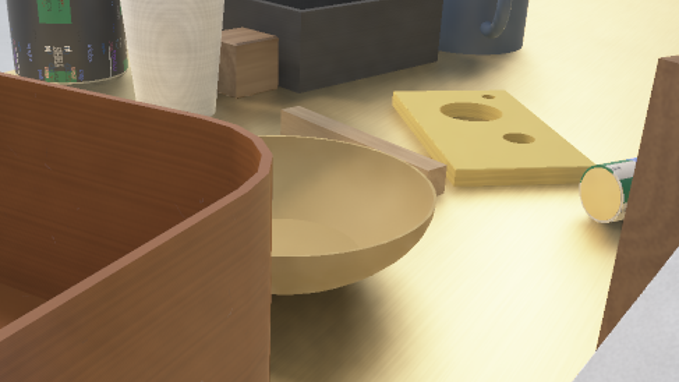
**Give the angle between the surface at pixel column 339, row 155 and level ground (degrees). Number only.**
73

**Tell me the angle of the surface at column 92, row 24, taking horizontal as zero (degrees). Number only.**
90

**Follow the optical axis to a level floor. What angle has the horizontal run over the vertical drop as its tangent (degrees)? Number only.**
67

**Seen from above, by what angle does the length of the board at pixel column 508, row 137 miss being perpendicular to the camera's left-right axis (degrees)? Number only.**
11

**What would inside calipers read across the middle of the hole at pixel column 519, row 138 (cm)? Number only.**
1.7

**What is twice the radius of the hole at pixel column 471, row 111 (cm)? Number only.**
3.6

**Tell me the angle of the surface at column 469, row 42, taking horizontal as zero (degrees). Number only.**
90

